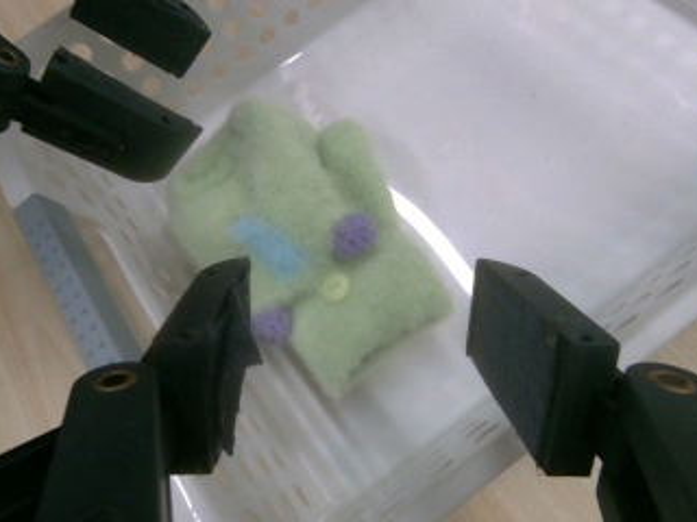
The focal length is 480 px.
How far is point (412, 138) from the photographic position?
0.226 meters

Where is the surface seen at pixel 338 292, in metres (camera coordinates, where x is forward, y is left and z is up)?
(0.169, 0.004, -0.011)

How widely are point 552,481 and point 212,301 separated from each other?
0.154m

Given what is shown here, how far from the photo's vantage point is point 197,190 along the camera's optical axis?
0.182 meters

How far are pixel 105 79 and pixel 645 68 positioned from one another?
22.5 cm

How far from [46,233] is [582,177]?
207 mm

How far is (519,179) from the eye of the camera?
21.3cm

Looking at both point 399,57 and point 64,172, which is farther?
point 399,57

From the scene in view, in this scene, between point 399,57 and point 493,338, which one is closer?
point 493,338

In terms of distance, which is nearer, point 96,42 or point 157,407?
point 157,407

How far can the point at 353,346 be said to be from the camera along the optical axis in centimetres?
16.3

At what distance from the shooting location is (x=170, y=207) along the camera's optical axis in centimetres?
18.6

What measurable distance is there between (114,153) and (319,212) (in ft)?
0.215

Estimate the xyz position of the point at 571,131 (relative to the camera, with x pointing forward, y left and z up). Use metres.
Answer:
(0.216, -0.099, 0.058)

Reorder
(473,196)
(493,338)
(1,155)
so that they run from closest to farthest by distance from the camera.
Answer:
(493,338), (1,155), (473,196)

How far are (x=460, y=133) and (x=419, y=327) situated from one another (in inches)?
4.20

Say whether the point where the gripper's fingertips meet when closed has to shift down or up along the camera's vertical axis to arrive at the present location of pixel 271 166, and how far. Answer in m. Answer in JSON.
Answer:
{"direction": "up", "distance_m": 0.039}

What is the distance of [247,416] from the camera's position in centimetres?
19.6

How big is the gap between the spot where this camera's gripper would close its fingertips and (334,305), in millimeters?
58

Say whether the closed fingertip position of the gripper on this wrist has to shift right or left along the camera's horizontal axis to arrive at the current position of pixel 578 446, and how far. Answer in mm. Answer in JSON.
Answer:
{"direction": "right", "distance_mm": 34}

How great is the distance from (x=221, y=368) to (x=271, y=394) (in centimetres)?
12.9

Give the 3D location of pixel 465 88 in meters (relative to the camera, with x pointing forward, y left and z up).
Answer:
(0.230, -0.055, 0.083)

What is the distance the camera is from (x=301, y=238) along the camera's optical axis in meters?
0.161

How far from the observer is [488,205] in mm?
211

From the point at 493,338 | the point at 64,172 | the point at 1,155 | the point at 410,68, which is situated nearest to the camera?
the point at 493,338

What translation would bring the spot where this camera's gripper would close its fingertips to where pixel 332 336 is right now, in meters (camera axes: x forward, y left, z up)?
(0.055, 0.007, -0.020)

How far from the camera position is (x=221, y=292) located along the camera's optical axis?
0.275 ft
